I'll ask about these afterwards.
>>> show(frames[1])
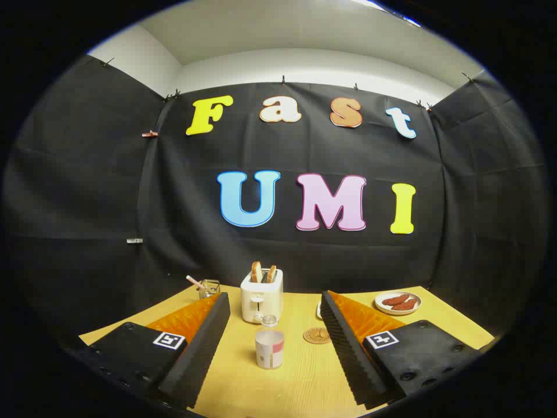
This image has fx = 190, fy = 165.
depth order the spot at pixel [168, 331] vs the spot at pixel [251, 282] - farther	the spot at pixel [251, 282]
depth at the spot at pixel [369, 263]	827mm
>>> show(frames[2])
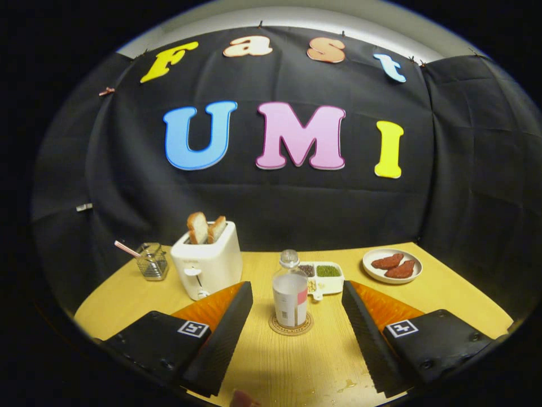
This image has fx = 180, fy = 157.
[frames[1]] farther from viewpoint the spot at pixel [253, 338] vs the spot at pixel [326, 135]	the spot at pixel [326, 135]
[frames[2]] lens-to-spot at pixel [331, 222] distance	702mm
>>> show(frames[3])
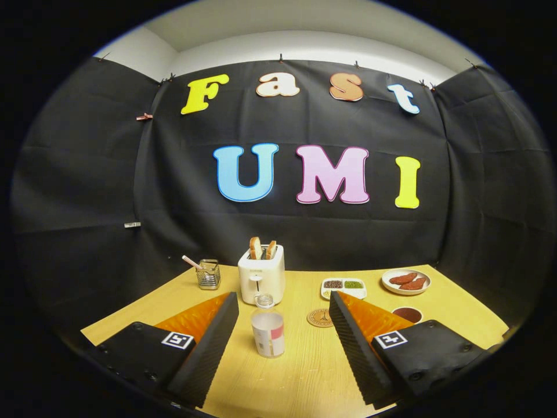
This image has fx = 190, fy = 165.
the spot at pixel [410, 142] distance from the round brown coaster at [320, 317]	1043mm
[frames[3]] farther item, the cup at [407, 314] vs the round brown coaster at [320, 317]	the round brown coaster
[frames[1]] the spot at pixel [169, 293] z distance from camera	826mm
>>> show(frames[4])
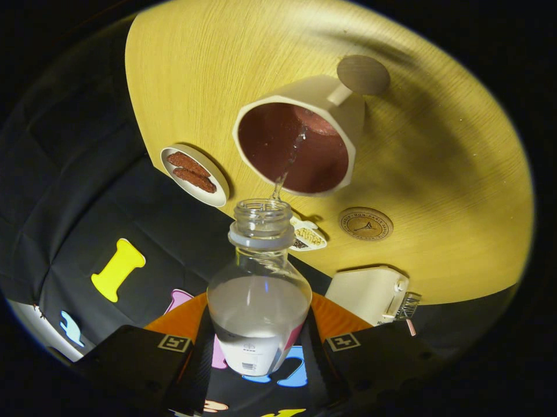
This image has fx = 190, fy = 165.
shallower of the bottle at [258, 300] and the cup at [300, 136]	the bottle
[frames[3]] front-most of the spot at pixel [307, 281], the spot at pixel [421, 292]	the spot at pixel [421, 292]
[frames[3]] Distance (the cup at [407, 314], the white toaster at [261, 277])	377mm
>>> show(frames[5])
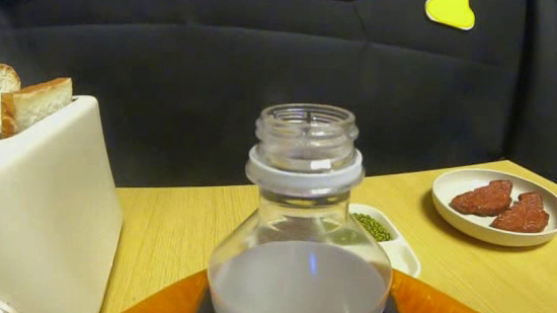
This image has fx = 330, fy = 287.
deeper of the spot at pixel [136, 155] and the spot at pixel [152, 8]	the spot at pixel [136, 155]
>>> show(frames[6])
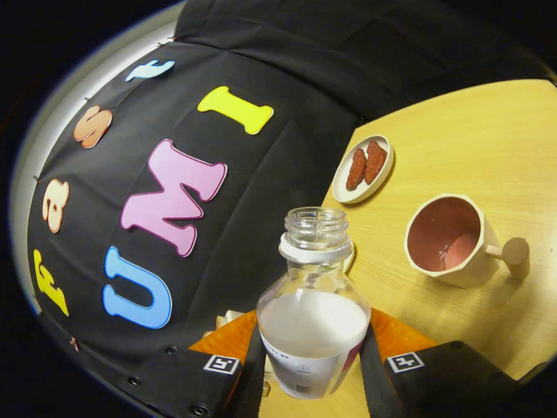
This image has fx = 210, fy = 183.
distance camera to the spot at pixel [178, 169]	626mm
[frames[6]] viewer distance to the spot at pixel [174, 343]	532mm
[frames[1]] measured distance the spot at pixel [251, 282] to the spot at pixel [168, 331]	485mm
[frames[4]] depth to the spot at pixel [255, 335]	78mm
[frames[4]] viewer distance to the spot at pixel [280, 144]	153mm
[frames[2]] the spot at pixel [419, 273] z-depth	347mm
